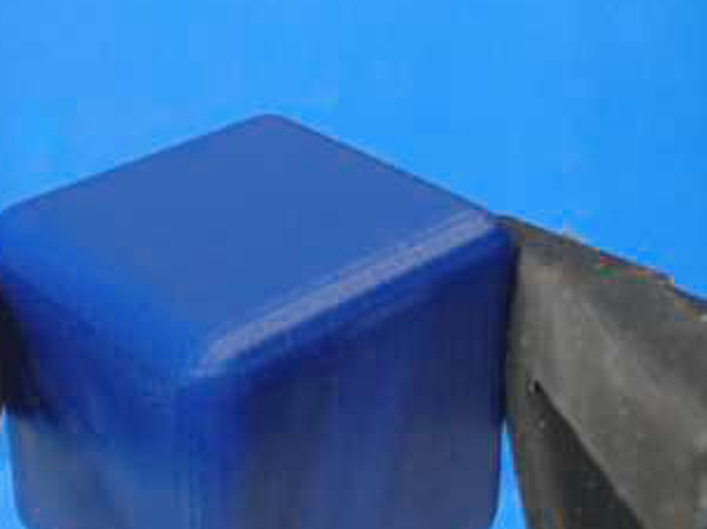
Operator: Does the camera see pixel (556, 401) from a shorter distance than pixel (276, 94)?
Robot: Yes.
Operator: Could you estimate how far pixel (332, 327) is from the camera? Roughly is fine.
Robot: 134 millimeters.
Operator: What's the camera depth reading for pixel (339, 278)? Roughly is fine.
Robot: 136 millimeters.
